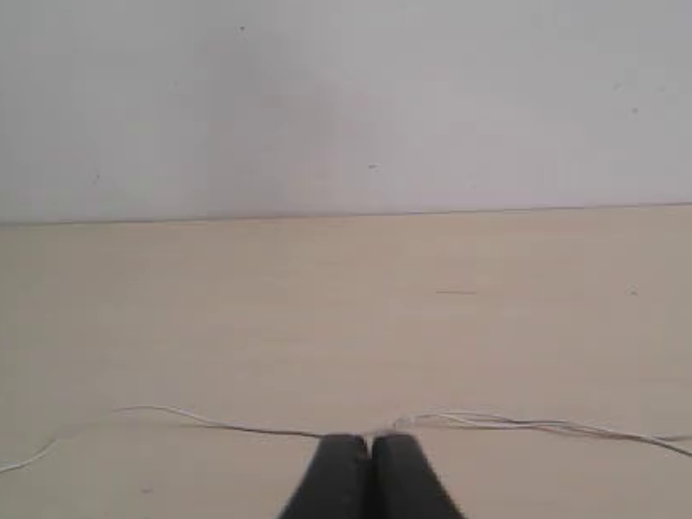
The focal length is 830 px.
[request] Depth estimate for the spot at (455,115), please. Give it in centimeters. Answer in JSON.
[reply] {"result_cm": 66.3}
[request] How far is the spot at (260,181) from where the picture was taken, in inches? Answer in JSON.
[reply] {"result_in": 28.4}
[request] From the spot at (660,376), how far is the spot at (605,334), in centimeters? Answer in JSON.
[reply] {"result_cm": 5.1}
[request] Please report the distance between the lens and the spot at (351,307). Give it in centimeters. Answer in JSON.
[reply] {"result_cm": 57.7}
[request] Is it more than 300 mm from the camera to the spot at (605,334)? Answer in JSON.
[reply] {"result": true}
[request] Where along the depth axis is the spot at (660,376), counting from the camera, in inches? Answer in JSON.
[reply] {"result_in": 18.4}
